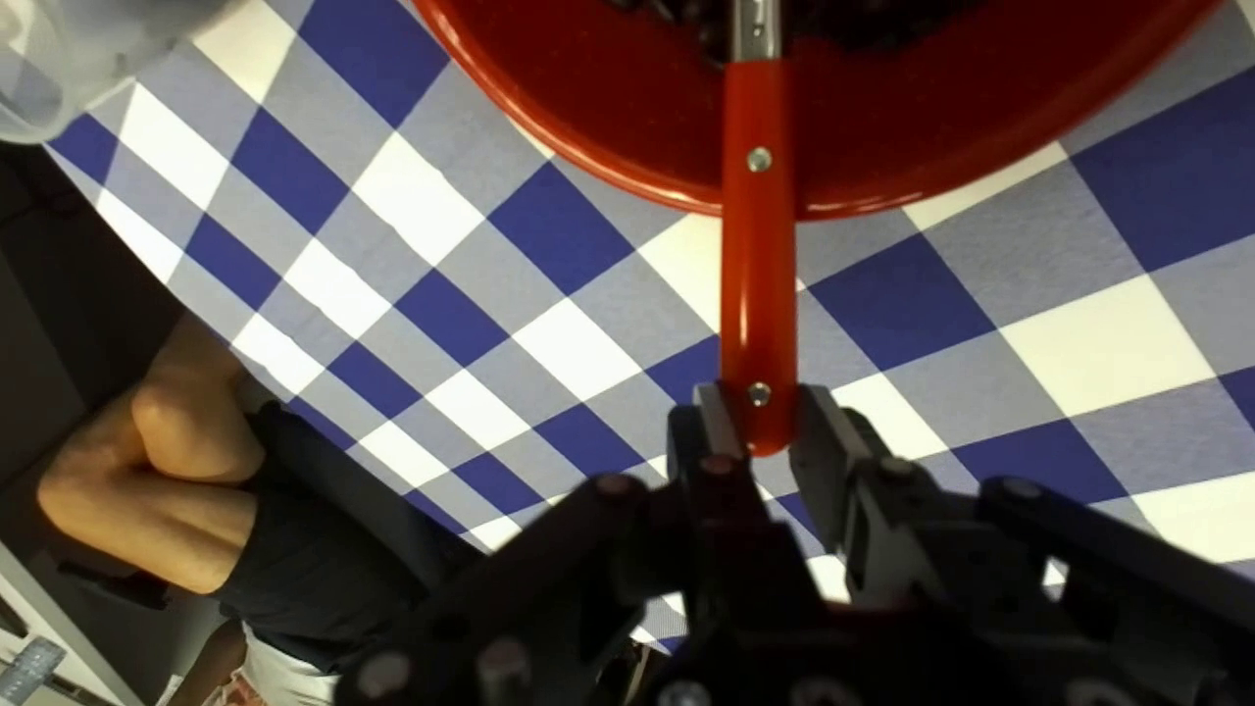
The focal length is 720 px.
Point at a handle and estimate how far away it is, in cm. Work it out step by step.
Position in the image: (760, 199)
Opposite edges: (758, 61), (758, 455)
Size in the image = 455 - 61 = 394 px
Physical size ≈ 8.8 cm
Distance = focal length × physical size / size in the image = 720 × 8.8 / 394 = 16.1 cm
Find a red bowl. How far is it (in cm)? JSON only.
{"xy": [926, 116], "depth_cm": 15.8}
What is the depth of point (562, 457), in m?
0.356
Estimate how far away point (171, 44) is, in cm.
20.4
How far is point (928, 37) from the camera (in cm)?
16.6
